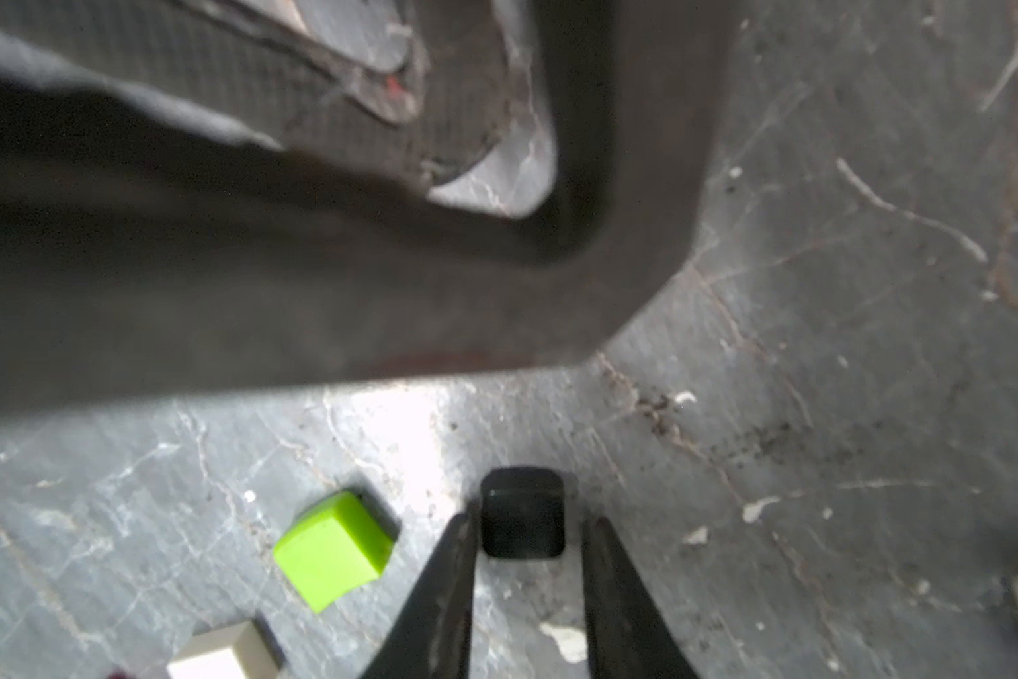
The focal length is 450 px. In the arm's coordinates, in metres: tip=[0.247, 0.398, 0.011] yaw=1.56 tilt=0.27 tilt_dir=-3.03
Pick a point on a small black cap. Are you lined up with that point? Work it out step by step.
Small black cap: at (524, 515)
Where the gripper would land: (539, 537)
Offset right in the picture ≈ -0.003 m
Offset up in the picture ≈ 0.008 m
Picture right, in the arm's axes = (cos(yaw), sin(yaw)) = (cos(1.56), sin(1.56)) = (0.011, 1.000)
Picture up, in the arm's axes = (-sin(yaw), cos(yaw)) = (-1.000, 0.011)
Move = offset right · picture right + offset up · picture up = -0.003 · (0.011, 1.000) + 0.008 · (-1.000, 0.011) = (-0.008, -0.003) m
New position = tip + move = (0.247, 0.398) + (-0.008, -0.003) = (0.239, 0.395) m
Length of the move = √((-0.008)² + (-0.003)²) = 0.009 m
Lined up (within 0.02 m)? 0.009 < 0.02, so yes
